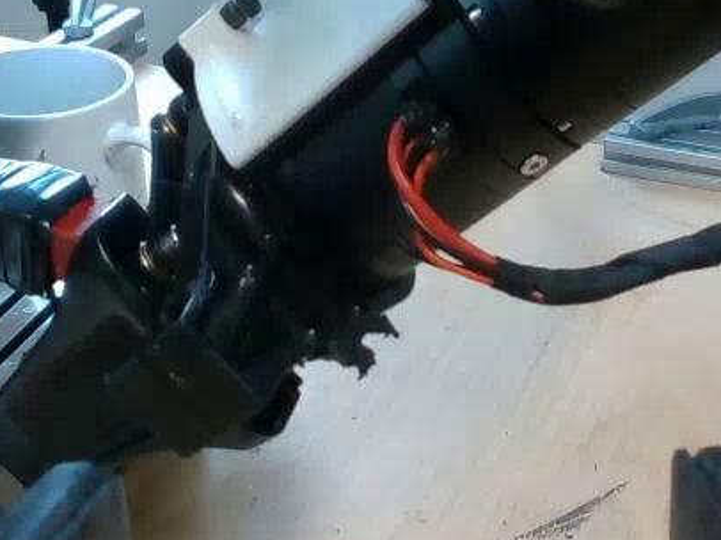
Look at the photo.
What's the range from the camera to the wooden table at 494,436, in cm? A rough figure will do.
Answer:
42 centimeters.
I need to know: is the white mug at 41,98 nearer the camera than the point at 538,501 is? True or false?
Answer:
False.
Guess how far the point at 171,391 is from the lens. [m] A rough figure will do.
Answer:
0.24 meters.
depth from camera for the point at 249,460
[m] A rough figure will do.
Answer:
0.41 meters.
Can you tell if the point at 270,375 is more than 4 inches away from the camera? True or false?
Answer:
True.
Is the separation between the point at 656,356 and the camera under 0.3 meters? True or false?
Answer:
False.
